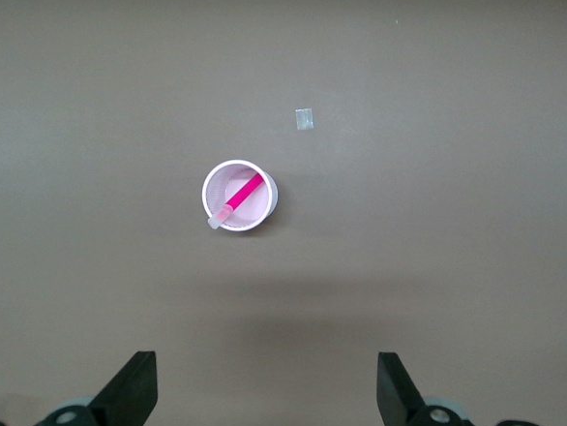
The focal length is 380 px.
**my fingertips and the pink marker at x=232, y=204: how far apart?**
I estimate 370 mm.

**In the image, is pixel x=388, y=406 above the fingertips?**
No.

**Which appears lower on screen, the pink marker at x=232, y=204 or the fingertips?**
In the photo, the fingertips appear lower than the pink marker at x=232, y=204.

